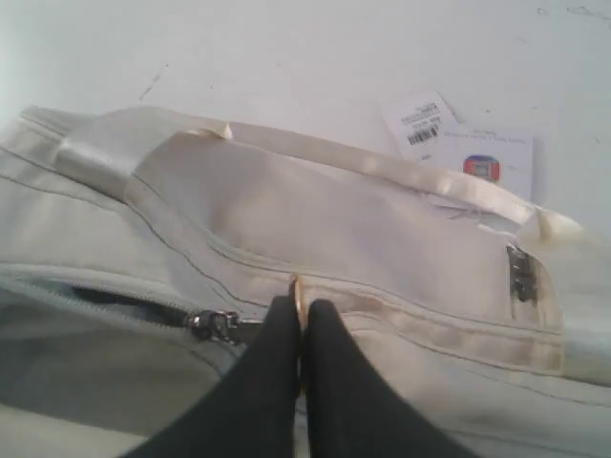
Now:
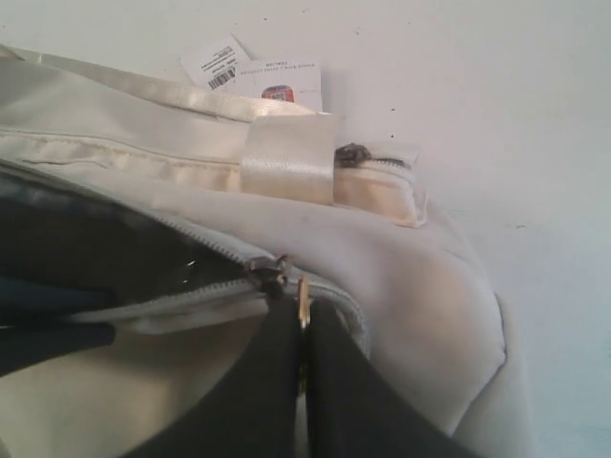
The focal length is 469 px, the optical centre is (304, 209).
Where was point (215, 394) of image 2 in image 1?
on the gripper
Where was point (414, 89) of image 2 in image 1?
out of view
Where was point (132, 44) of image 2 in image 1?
[329, 88]
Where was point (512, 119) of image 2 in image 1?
out of view
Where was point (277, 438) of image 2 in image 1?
on the gripper
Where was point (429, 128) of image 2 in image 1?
out of view
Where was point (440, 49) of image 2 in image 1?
out of view
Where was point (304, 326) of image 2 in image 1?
on the gripper
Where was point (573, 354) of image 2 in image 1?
out of view
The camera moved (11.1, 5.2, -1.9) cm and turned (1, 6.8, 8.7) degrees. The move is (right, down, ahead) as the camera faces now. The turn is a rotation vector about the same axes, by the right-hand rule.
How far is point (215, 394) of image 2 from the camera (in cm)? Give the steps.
Same point in image 1: it moves with the camera, so can't triangulate
Depth ≈ 7.3 cm
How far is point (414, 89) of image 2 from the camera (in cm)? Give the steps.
Same point in image 1: out of view, so can't triangulate
Depth ≈ 35.4 cm
